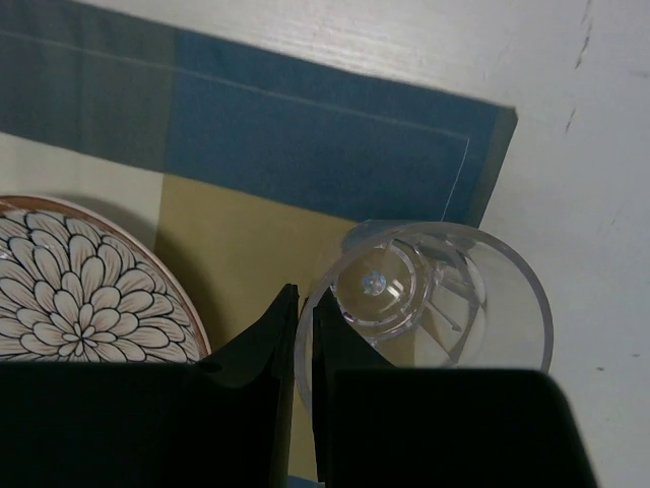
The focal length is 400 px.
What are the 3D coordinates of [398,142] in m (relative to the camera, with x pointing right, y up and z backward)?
(0.041, 0.060, -0.222)

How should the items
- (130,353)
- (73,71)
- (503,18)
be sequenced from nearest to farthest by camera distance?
1. (503,18)
2. (73,71)
3. (130,353)

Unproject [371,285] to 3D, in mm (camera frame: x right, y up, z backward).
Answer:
(26, -20, -230)

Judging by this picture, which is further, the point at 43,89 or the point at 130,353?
the point at 130,353

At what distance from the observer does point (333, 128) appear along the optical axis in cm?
22.3

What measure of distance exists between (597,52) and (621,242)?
0.344 ft

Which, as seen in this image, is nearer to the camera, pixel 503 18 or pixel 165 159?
pixel 503 18

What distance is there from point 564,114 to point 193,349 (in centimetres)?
25.4

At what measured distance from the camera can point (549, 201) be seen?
22.4cm

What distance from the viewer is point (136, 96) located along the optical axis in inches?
8.95

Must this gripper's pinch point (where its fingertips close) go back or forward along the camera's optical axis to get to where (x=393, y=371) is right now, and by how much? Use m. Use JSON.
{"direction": "back", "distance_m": 0.116}

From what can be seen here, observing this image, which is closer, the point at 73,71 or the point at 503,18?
the point at 503,18

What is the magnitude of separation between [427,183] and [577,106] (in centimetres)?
8.7

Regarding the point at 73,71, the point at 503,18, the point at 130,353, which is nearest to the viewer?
the point at 503,18

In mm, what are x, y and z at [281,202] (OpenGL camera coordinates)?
(-26, 28, -237)

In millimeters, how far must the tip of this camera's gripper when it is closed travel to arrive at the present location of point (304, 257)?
97

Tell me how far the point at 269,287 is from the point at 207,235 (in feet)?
0.165

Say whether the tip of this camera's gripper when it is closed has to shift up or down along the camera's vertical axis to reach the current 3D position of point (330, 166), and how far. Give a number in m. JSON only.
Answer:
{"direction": "up", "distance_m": 0.065}

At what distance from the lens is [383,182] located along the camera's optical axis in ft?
0.749

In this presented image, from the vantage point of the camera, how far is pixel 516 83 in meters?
0.209

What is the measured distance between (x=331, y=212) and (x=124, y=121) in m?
0.133

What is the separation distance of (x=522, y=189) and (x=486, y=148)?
1.24 inches

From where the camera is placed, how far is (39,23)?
0.221m

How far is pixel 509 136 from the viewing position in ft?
0.708

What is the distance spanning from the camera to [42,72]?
228 millimetres

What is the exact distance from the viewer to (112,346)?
0.880 ft

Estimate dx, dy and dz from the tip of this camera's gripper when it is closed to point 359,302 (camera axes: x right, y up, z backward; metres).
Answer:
(0.026, -0.014, -0.080)
